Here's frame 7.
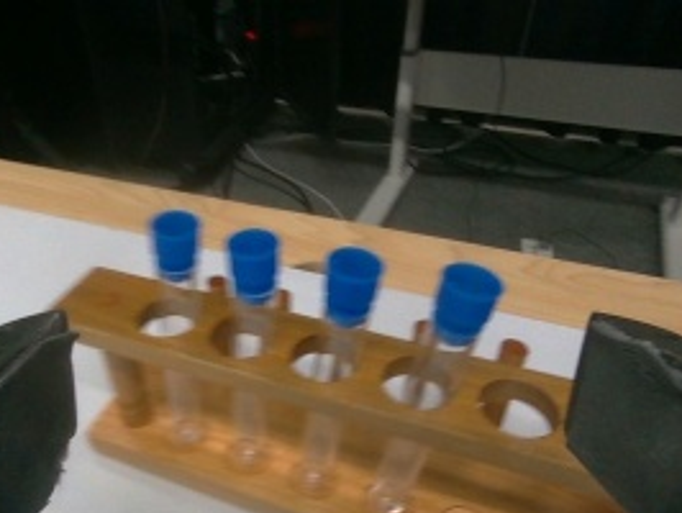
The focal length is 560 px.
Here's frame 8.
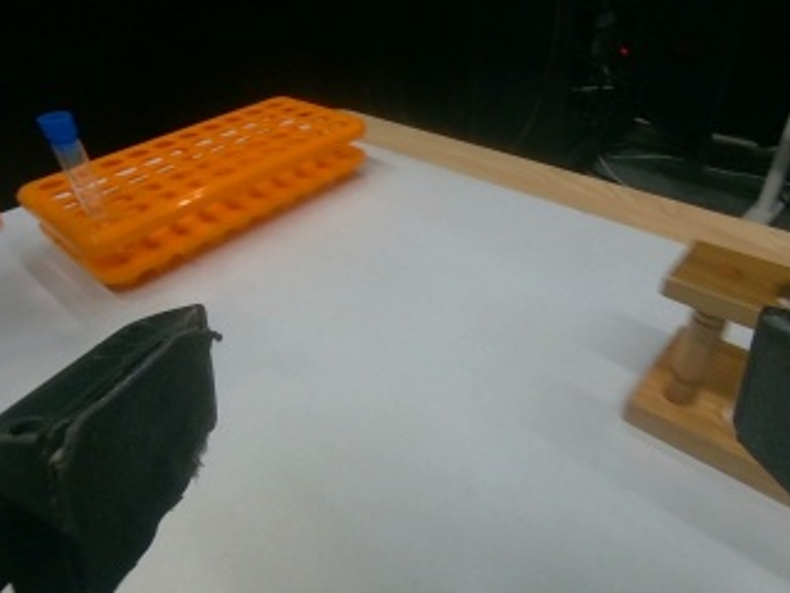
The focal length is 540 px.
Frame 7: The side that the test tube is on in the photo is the right.
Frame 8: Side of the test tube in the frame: left.
